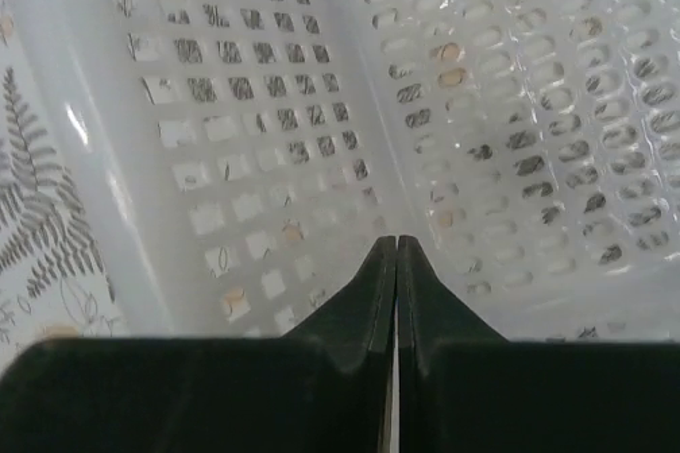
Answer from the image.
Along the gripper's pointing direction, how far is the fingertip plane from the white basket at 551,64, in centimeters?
7 centimeters
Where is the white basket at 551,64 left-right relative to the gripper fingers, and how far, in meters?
right 0.05 meters
